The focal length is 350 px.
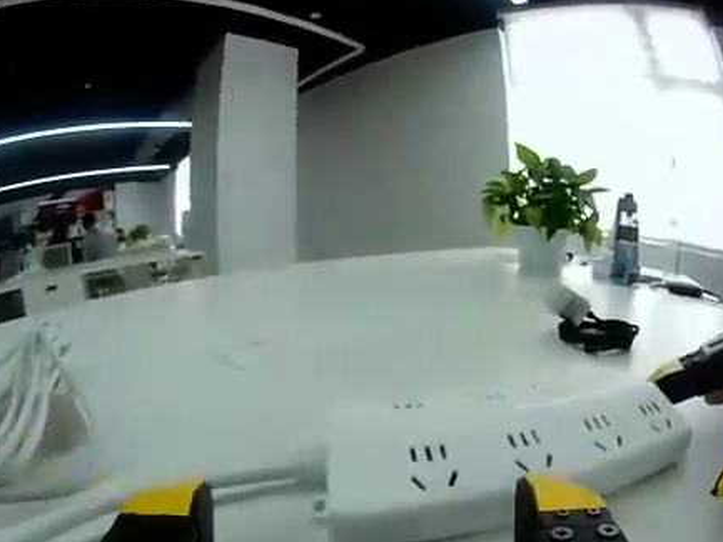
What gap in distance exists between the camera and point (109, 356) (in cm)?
29.4

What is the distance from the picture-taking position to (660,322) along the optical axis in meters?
0.40

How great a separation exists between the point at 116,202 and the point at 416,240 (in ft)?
14.16

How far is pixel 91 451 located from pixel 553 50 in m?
2.92

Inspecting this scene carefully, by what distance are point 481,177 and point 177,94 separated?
11.034 feet

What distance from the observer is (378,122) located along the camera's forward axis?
3104mm

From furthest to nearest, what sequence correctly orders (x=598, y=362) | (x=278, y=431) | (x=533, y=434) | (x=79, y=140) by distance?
(x=79, y=140) → (x=598, y=362) → (x=278, y=431) → (x=533, y=434)

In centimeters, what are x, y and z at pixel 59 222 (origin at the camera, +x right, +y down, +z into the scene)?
(-352.5, -73.9, 302.1)

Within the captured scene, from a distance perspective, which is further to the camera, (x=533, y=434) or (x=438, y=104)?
(x=438, y=104)

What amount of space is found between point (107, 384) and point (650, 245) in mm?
2401

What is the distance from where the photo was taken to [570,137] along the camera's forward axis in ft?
6.49

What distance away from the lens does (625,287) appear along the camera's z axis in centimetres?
71.5

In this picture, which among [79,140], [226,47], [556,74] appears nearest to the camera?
[556,74]

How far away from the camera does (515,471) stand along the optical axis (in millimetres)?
116

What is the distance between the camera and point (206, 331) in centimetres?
38.1

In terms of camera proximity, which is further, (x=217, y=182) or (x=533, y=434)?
(x=217, y=182)

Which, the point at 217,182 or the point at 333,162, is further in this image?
the point at 333,162

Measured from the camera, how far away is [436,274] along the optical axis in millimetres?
800

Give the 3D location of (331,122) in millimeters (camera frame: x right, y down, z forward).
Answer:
(-308, -1589, 3529)

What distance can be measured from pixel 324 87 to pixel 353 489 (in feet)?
13.37

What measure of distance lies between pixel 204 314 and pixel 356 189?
302.8cm

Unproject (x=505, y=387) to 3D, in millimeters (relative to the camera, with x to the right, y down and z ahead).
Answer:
(108, 84, 238)

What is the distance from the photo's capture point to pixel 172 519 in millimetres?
66
